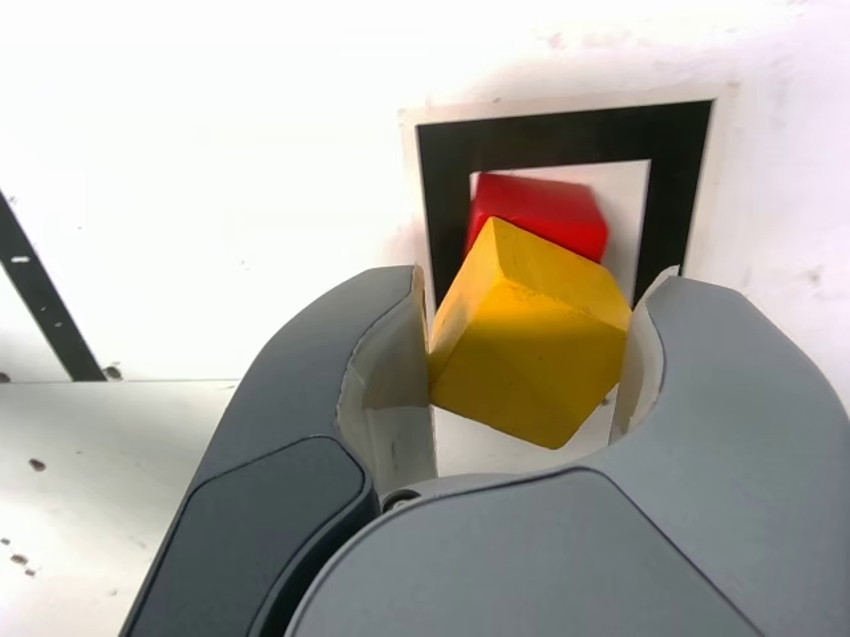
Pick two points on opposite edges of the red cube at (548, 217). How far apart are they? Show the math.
Real size: about 4.1 cm
Edge pixels: (472, 209), (608, 224)
Size in pixels = sqrt((608 - 472)^2 + (224 - 209)^2) = 137 px
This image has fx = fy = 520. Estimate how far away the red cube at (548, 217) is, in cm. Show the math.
Distance from the camera = focal length * real size / size in pixels = 520 * 4.1 / 137 = 15.6 cm
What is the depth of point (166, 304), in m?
0.23
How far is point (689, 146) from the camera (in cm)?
17.4
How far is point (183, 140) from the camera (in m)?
0.19
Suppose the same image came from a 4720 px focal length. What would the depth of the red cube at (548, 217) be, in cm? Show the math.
Distance from the camera = focal length * real size / size in pixels = 4720 * 4.1 / 137 = 141.3 cm
